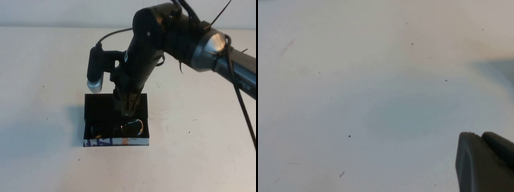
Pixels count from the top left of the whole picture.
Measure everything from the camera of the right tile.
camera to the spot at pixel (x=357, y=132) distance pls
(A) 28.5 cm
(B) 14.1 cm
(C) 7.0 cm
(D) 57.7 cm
A
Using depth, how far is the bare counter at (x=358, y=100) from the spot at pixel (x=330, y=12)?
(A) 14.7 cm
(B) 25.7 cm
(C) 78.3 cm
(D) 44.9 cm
B
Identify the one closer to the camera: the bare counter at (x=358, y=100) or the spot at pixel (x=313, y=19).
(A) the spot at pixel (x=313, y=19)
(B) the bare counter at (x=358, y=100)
B
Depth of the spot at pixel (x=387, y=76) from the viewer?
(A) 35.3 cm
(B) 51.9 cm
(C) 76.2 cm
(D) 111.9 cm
A
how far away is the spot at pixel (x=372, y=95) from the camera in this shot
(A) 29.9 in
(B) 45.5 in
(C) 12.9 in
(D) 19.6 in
C
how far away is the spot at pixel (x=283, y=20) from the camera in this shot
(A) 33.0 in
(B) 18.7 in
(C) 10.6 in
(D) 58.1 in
B
